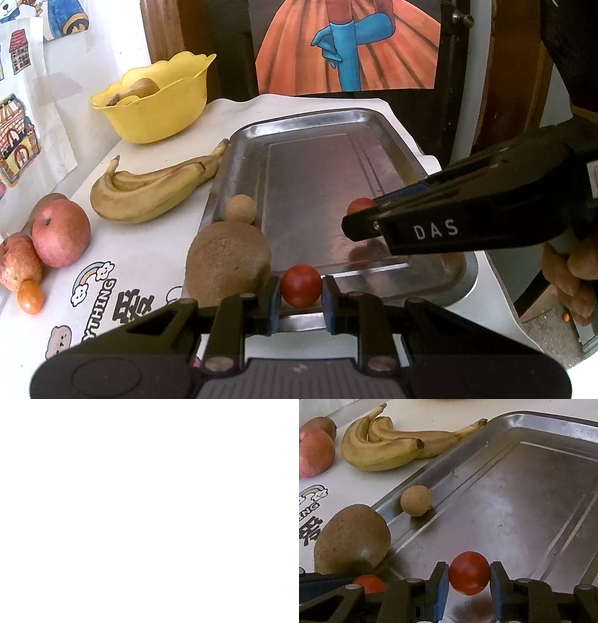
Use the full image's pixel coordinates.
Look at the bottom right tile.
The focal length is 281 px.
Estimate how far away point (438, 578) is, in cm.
11.0
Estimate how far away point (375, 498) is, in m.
0.28
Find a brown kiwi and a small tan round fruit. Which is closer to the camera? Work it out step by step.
Brown kiwi: pixel (351, 539), depth ≈ 18.4 cm
Small tan round fruit: pixel (416, 500), depth ≈ 23.6 cm
Compare the depths: 18.4 < 23.6
Closer to the camera: brown kiwi
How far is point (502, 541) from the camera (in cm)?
21.1
